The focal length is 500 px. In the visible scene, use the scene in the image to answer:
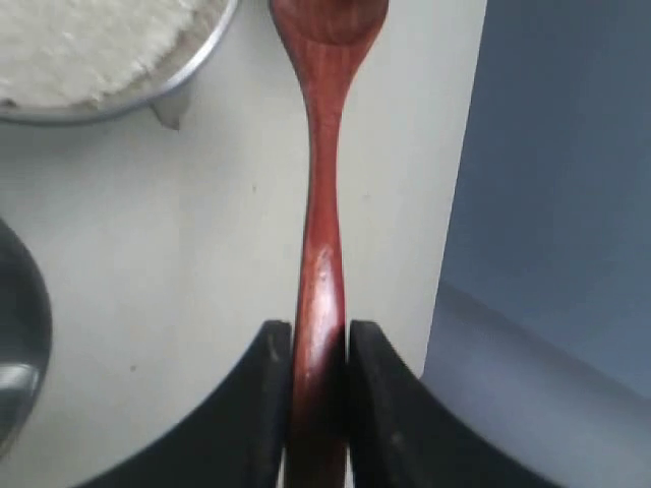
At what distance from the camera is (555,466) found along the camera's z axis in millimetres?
1078

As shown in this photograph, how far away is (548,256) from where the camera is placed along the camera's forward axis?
84.6cm

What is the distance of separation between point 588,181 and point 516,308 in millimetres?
317

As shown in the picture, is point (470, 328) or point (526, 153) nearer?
point (526, 153)

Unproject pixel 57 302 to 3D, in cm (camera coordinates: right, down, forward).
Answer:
(-13.1, 3.9, 24.9)

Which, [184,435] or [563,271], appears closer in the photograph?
[184,435]

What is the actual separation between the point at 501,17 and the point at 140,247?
643 mm

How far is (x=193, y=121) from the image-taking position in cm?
26.9

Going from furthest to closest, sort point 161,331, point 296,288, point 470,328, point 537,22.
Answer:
1. point 470,328
2. point 537,22
3. point 296,288
4. point 161,331

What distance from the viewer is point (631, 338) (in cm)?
81.3

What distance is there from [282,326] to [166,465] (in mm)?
50

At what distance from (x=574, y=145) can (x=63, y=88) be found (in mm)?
724

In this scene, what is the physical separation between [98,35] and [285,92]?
0.164 meters

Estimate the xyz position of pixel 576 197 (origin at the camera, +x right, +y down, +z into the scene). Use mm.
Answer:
(380, -38, 762)

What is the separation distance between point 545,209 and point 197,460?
83.2 cm

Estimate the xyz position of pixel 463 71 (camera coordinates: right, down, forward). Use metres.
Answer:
(0.135, -0.147, 0.489)

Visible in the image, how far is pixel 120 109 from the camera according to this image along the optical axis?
0.165 meters

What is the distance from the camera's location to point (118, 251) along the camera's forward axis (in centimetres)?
26.5

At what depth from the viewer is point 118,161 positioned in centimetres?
24.4

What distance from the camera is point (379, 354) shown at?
0.321 feet

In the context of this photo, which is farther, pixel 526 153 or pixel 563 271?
pixel 563 271

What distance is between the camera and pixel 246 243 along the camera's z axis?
1.121ft

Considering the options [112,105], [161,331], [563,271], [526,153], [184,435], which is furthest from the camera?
[563,271]
